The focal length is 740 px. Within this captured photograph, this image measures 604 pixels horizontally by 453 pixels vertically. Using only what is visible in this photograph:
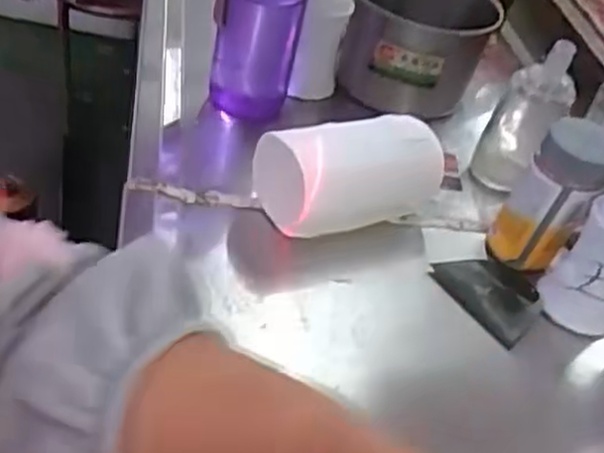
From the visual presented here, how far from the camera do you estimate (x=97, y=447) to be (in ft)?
0.76

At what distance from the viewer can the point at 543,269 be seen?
598 mm

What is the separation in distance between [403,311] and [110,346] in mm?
385

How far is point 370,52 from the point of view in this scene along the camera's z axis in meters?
0.69

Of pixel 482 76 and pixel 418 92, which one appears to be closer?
pixel 418 92

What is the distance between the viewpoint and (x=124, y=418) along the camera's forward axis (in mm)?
231

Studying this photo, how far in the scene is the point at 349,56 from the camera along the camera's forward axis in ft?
2.36

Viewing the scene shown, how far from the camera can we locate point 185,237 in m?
0.57

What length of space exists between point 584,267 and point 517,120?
15.1 cm

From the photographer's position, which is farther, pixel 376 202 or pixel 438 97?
pixel 438 97

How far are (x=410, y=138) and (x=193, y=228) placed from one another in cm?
17.7

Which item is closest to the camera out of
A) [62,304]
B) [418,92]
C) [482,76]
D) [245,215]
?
[62,304]

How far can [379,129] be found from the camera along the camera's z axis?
1.956ft

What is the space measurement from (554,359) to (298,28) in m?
0.34

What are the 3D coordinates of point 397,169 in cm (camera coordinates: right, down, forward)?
(7.1, -4.1, 59.0)

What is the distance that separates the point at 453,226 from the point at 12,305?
42.9 cm

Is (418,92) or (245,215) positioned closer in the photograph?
(245,215)

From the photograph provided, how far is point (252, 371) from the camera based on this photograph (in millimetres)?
242

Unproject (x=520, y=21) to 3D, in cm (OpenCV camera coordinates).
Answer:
(26.4, -24.9, 99.1)

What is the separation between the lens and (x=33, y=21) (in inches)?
81.31

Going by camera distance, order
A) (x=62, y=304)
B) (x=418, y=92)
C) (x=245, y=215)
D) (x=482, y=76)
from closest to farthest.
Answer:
(x=62, y=304) < (x=245, y=215) < (x=418, y=92) < (x=482, y=76)

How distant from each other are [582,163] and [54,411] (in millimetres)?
431

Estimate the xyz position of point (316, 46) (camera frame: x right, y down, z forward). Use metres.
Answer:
(0.010, -0.161, 0.700)
